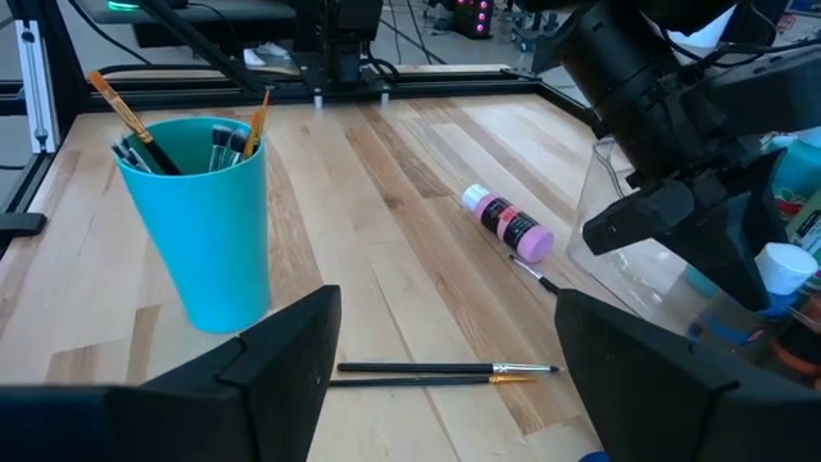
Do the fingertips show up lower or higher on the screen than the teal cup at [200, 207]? lower
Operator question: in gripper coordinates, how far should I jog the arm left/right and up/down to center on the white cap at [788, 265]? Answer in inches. 8.0 inches to the right and 1.7 inches down
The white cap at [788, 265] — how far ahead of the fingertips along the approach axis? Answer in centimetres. 11.8 centimetres
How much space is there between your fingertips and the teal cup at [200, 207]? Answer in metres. 0.172 metres
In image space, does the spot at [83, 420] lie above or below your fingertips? below
